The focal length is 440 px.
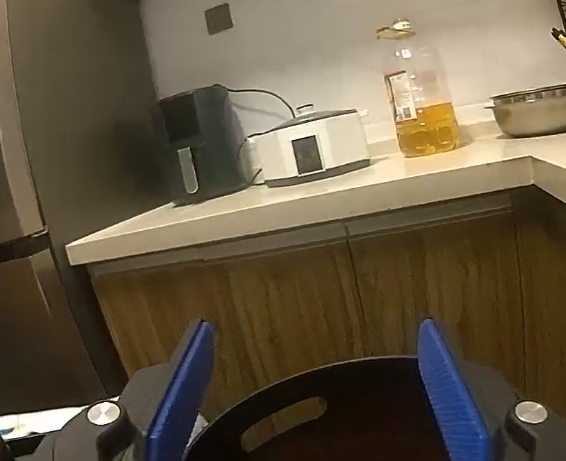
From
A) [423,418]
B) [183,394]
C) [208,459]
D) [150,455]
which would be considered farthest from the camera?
[423,418]

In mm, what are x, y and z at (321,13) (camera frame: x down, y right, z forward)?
(-649, 108, 1197)

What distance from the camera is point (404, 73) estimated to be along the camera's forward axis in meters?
0.972

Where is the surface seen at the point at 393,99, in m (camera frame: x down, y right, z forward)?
(-0.320, 0.266, 1.014)

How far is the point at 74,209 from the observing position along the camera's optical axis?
987 mm

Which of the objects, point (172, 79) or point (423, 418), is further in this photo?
point (172, 79)

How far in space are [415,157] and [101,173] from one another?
31.96 inches

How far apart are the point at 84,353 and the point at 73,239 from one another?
26.9cm

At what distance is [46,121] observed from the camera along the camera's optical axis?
923 millimetres

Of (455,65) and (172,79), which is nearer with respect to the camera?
(455,65)

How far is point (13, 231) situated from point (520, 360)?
108.0cm

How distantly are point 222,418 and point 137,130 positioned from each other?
3.763ft

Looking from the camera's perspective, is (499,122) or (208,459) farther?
(499,122)

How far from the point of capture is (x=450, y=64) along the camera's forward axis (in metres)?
1.130

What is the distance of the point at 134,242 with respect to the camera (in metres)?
0.884

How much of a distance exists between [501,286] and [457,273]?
0.087 metres

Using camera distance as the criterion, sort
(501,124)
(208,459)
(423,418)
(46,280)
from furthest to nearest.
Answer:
(501,124) > (46,280) > (423,418) > (208,459)

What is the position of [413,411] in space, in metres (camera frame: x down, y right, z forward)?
(0.146, 0.102, 0.321)

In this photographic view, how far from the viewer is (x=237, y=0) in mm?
1259

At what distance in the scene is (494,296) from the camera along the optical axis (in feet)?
2.332

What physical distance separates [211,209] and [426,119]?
1.771 ft

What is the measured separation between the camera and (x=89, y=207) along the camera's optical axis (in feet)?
3.410

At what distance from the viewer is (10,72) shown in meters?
0.812
